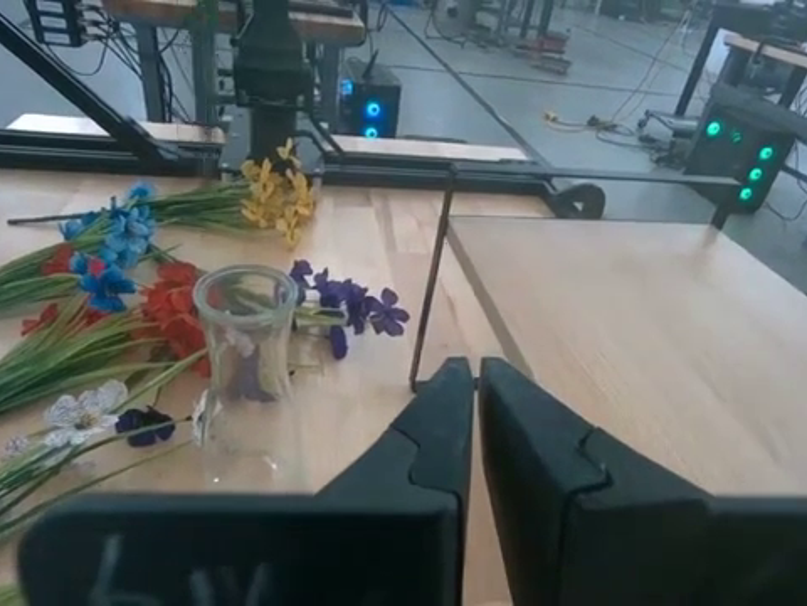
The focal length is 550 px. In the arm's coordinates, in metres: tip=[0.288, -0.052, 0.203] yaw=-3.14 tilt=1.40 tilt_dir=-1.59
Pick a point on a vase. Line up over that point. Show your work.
Vase: at (246, 419)
Where the gripper would land: (426, 582)
Offset right in the picture ≈ -0.083 m
Offset up in the picture ≈ 0.125 m
Picture right, in the arm's axes = (cos(yaw), sin(yaw)) = (cos(-3.14), sin(-3.14)) = (-1.000, -0.002)
Picture up, in the arm's axes = (-sin(yaw), cos(yaw)) = (0.002, -1.000)
Move = offset right * picture right + offset up * picture up = -0.083 * (-1.000, -0.002) + 0.125 * (0.002, -1.000) = (0.083, -0.125) m
New position = tip + move = (0.288, -0.052) + (0.083, -0.125) = (0.371, -0.177) m
Distance to move = sqrt(0.083^2 + (-0.125)^2) = 0.150 m
Lined up already (within 0.02 m)? 0.150 >= 0.02, so no
